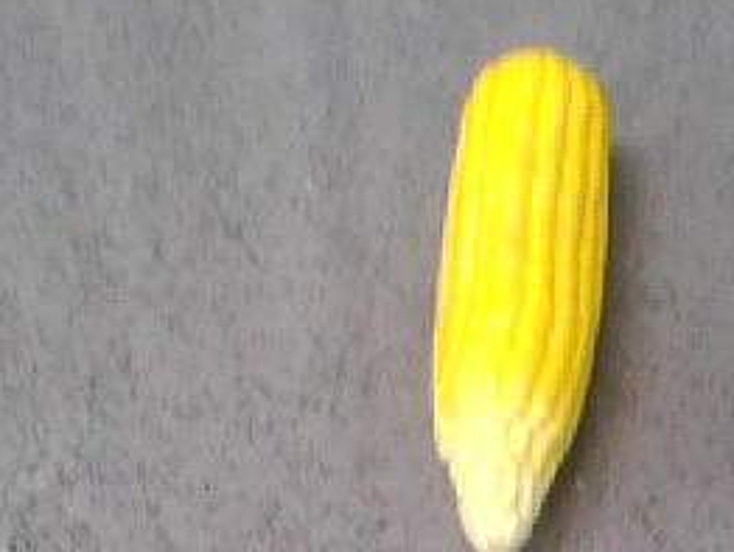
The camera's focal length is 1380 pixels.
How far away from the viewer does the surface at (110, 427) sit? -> It's about 0.396 m away.
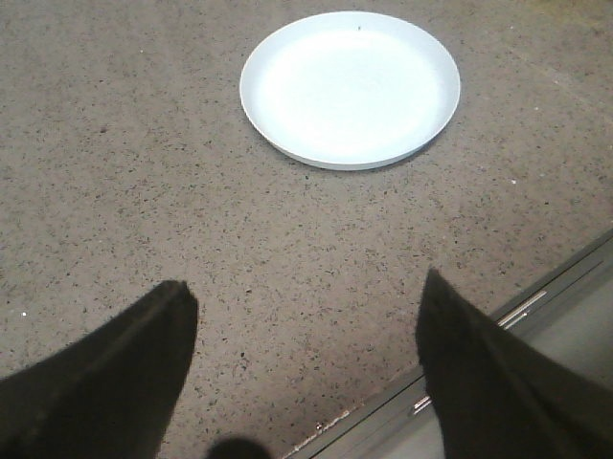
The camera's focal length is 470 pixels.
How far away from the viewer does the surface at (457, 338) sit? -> It's about 0.096 m away.
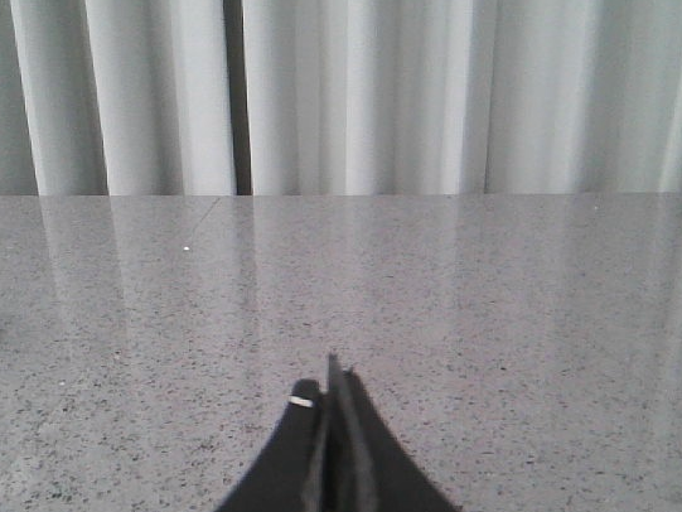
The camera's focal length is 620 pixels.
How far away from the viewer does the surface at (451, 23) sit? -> It's about 0.683 m away.
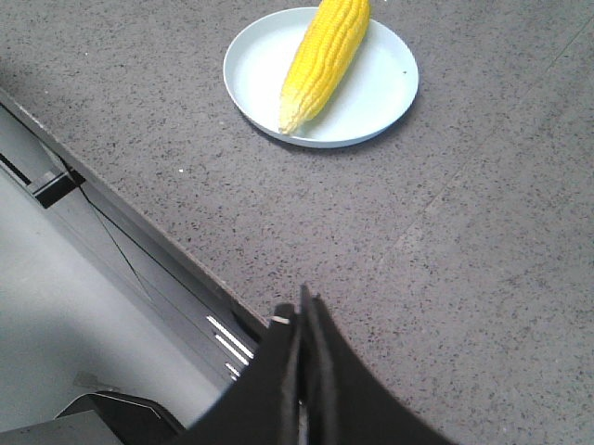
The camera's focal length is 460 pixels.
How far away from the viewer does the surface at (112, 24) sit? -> It's about 0.487 m away.
